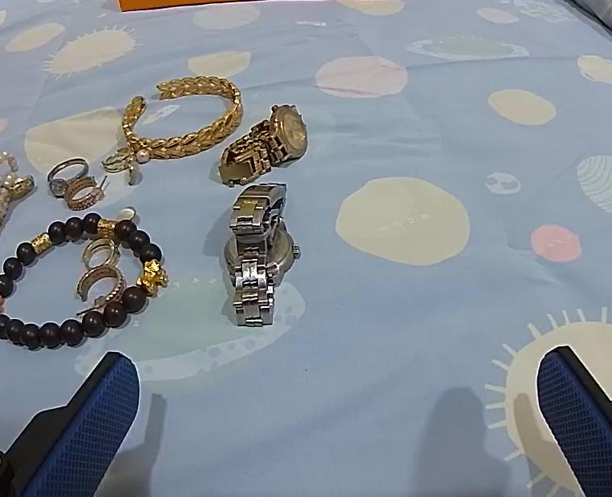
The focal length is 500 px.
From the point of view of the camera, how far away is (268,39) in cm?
28.6

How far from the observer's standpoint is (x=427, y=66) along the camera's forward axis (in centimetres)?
25.8

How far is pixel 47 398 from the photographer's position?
139 millimetres

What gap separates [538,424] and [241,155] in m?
0.144

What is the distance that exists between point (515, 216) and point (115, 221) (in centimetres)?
15.3

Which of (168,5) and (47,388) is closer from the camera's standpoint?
(47,388)

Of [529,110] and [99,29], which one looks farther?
[99,29]

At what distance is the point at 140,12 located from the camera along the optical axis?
33.6 centimetres

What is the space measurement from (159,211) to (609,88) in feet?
0.838

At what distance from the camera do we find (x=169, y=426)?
0.437 feet

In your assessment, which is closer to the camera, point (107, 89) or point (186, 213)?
point (186, 213)

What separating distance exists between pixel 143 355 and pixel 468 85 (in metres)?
0.206

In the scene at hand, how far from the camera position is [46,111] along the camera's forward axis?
0.813 feet

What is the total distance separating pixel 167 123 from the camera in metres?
0.229

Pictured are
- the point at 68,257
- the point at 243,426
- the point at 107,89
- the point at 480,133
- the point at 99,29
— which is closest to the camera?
the point at 243,426

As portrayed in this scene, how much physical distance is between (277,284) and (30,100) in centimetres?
21.0

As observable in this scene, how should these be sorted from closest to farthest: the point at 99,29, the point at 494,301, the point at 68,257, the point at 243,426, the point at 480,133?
1. the point at 243,426
2. the point at 494,301
3. the point at 68,257
4. the point at 480,133
5. the point at 99,29

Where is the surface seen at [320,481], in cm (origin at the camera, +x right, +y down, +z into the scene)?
(0.3, 6.2, 12.2)

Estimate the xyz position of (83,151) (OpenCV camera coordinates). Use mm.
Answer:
(-108, -45, 220)

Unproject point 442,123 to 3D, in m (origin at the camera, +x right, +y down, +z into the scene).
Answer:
(0.064, -0.059, 0.222)

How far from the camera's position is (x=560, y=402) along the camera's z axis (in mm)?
96

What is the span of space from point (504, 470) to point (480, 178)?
0.392 ft

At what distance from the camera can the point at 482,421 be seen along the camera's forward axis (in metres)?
0.129
